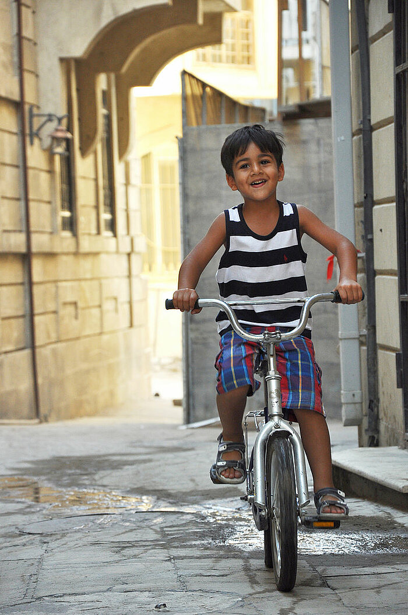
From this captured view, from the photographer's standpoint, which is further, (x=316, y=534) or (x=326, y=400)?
(x=326, y=400)

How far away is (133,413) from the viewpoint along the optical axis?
2443cm

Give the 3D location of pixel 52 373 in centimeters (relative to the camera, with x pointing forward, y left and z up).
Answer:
(2194, 218, -94)

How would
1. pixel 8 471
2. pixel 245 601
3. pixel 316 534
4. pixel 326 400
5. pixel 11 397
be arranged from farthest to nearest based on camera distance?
1. pixel 11 397
2. pixel 326 400
3. pixel 8 471
4. pixel 316 534
5. pixel 245 601

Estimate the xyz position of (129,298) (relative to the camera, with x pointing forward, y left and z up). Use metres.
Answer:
(27.93, 1.37, 0.17)

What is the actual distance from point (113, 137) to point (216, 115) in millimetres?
9247

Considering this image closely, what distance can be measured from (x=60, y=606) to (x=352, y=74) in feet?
18.1

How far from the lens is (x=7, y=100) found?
20.3m

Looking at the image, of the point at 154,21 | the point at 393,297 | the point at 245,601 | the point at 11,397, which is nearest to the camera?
the point at 245,601

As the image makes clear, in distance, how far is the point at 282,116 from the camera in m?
16.5

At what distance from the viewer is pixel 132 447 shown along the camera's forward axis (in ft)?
43.4

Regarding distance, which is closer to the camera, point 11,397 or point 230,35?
point 11,397

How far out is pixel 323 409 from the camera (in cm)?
572

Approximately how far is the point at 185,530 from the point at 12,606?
2.02 m

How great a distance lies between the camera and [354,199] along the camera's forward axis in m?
9.66

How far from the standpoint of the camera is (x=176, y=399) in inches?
1012

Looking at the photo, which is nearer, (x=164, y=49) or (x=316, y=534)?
(x=316, y=534)

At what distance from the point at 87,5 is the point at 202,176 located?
6.24 m

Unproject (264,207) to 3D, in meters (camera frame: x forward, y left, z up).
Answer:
(5.95, -0.24, 0.39)

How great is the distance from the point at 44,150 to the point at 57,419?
156 inches

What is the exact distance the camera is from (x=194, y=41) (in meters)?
26.3

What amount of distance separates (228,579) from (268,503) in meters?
0.47

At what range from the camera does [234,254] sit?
5.87 meters
